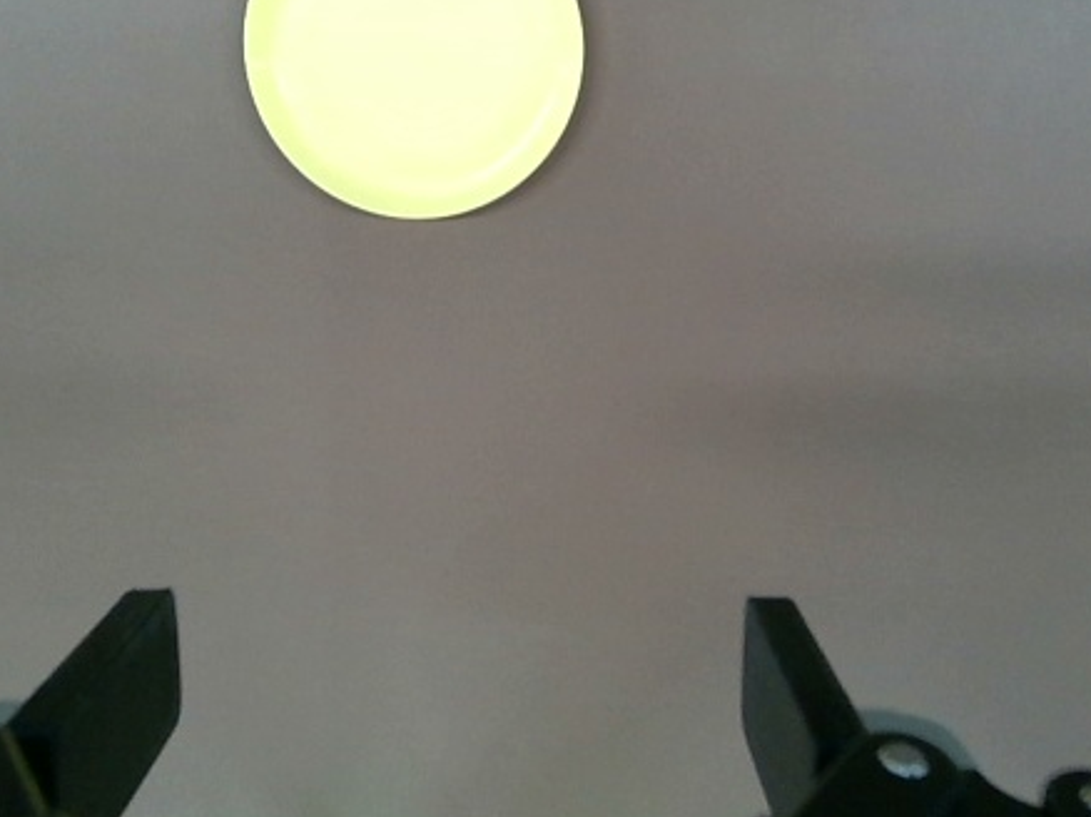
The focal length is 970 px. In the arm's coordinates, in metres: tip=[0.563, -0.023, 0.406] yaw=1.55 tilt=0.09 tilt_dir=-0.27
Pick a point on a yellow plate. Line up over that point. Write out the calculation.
Yellow plate: at (414, 31)
Where the gripper would land: (524, 232)
Gap right in the image ≈ -0.059 m
Gap up in the image ≈ 0.115 m
Image right, in the arm's axes = (cos(yaw), sin(yaw)) = (cos(1.55), sin(1.55)) = (0.021, 1.000)
Image up, in the arm's axes = (-sin(yaw), cos(yaw)) = (-1.000, 0.021)
Move = gap right × image right + gap up × image up = -0.059 × (0.021, 1.000) + 0.115 × (-1.000, 0.021) = (-0.116, -0.057) m
New position = tip + move = (0.563, -0.023) + (-0.116, -0.057) = (0.447, -0.080) m
Length of the move = √((-0.116)² + (-0.057)²) = 0.129 m
Lined up already (within 0.02 m)? 0.129 ≥ 0.02, so no
